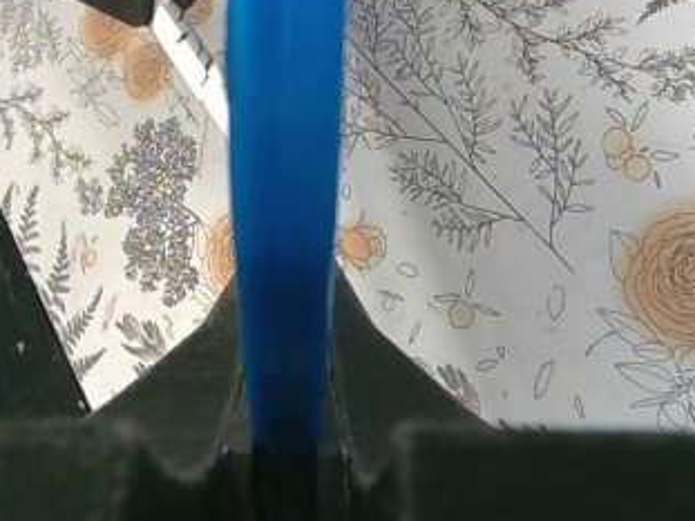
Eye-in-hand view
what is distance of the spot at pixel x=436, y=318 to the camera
approximately 31.0 cm

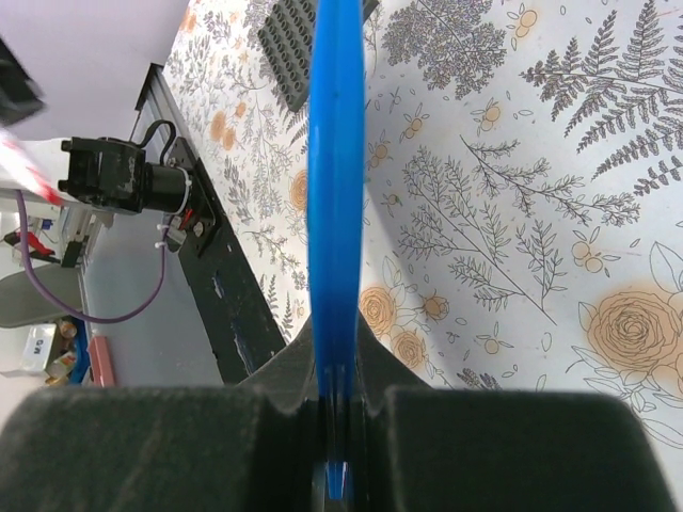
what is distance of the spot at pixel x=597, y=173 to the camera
approximately 22.4 cm

